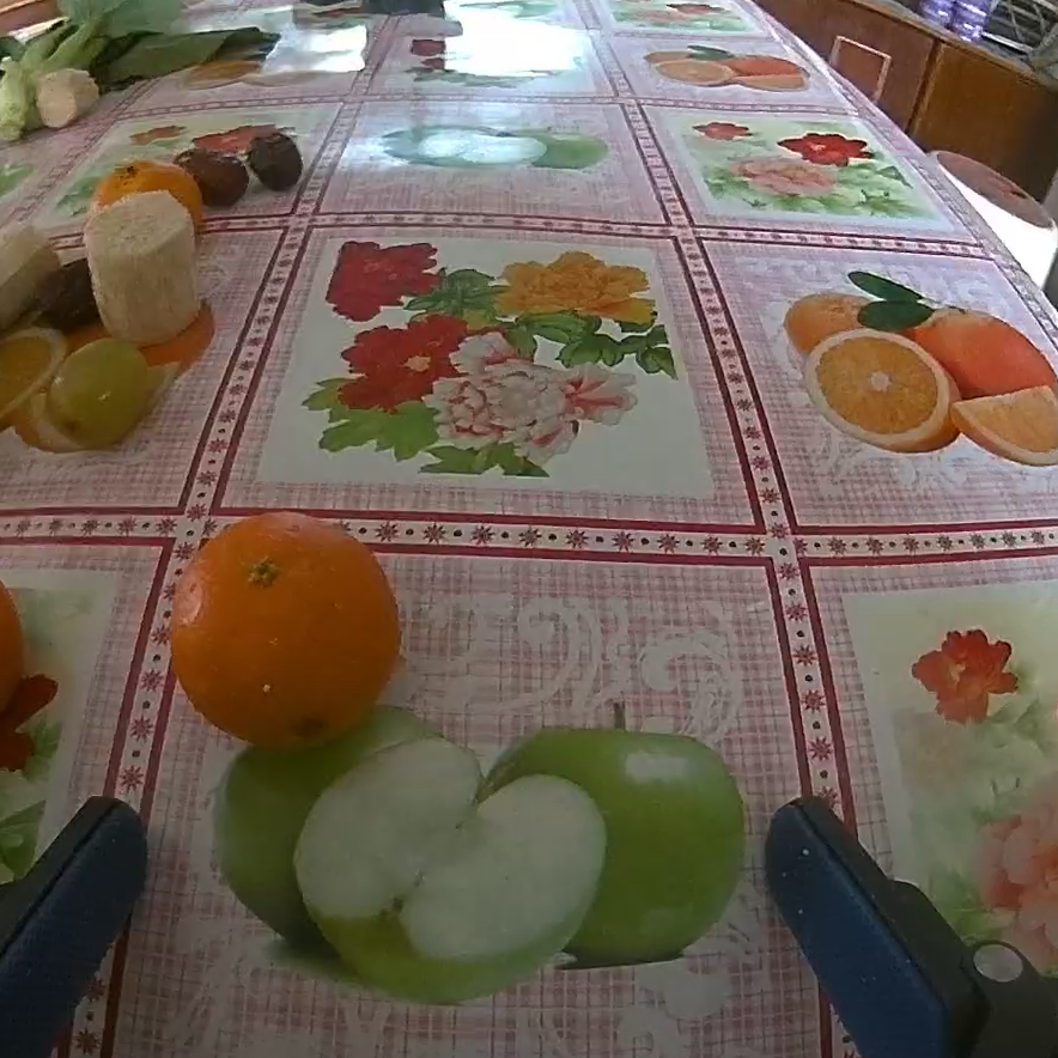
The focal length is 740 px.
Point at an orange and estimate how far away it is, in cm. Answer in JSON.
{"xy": [286, 610], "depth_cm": 10.2}
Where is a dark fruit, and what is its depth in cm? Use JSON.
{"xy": [219, 178], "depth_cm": 20.7}
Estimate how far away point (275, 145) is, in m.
0.21
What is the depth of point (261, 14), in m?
0.39
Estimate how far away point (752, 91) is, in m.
0.27
